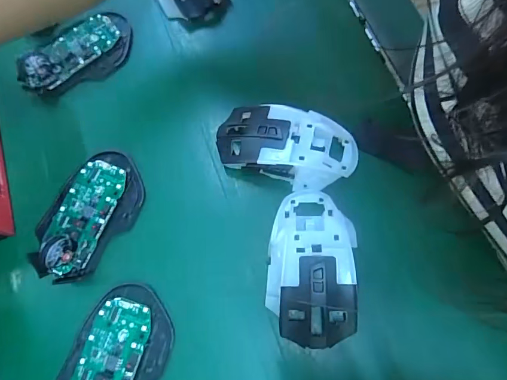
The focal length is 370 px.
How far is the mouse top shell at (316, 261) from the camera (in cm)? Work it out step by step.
Edges: (311, 191), (311, 348)
Physical size ~ 11.7 cm
Apparent size = 348 - 191 = 157 px
Depth = focal length * physical size / apparent size = 370 * 11.7 / 157 = 27.6 cm
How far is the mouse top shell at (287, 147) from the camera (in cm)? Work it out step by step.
Edges: (221, 123), (355, 170)
Physical size ~ 11.7 cm
Apparent size = sqrt((355 - 221)**2 + (170 - 123)**2) = 142 px
Depth = focal length * physical size / apparent size = 370 * 11.7 / 142 = 30.5 cm
